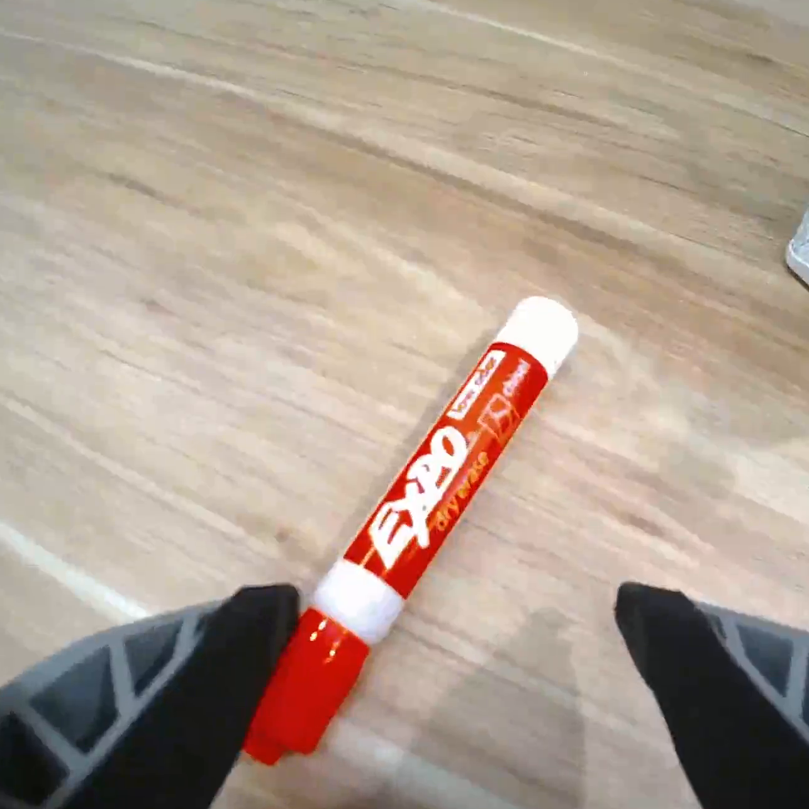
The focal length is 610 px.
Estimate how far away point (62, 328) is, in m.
0.162
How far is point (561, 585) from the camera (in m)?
0.138
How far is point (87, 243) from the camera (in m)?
0.177
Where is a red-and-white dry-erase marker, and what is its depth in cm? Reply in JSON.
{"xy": [358, 602], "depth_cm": 12.0}
